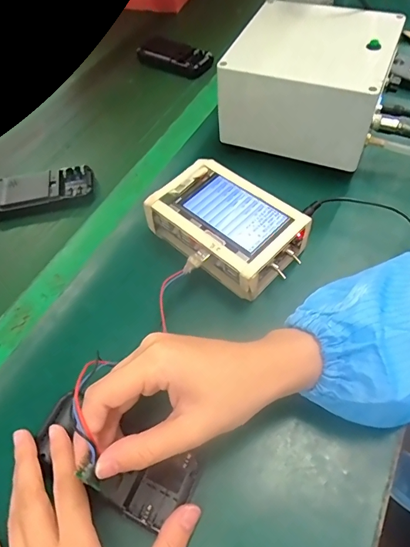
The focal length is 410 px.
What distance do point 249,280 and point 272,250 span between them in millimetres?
39

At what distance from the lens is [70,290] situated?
1.279 ft

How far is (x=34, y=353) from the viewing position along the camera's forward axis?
0.36 m

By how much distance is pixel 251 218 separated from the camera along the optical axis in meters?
0.38

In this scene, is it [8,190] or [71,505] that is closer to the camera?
[71,505]

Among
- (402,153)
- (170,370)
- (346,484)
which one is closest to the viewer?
(170,370)

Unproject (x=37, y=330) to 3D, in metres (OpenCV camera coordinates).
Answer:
(-0.152, 0.052, 0.369)

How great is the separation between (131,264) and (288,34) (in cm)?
33.8

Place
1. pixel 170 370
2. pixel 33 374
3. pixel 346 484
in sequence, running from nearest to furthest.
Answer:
pixel 170 370
pixel 346 484
pixel 33 374

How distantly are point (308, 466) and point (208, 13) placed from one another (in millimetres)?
845

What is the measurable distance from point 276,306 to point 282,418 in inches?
4.13

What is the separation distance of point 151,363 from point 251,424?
0.386 ft

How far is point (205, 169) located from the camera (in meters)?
0.41

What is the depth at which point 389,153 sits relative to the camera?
0.44 metres

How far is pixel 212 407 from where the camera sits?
0.25 metres

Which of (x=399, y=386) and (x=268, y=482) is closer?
(x=399, y=386)

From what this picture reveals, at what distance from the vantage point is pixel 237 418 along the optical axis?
0.25 meters

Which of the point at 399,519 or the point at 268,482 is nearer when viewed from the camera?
the point at 268,482

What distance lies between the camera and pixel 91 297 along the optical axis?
390 millimetres

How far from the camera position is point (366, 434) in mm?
305

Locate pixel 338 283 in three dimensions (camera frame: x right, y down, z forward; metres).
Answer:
(0.113, 0.009, 0.343)

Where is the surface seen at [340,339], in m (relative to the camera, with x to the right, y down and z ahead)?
(0.090, 0.044, 0.269)

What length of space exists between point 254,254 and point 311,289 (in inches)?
3.11
